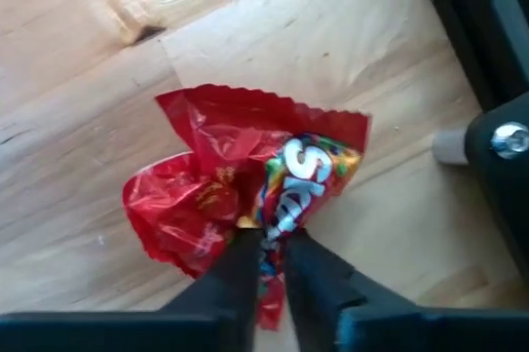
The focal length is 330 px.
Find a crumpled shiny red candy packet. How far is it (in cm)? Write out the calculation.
Position in the image: (246, 195)
Edge pixels: (186, 273), (276, 95)
Apparent size = sqrt((276 - 186)^2 + (273 - 95)^2) = 199 px
True size ≈ 5.8 cm
Distance from the camera = focal length * true size / apparent size = 330 * 5.8 / 199 = 9.6 cm
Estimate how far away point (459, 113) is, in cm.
11.2
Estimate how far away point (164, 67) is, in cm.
10.6
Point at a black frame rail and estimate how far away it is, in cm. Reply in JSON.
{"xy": [514, 154], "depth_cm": 8.9}
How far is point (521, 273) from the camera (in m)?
0.10
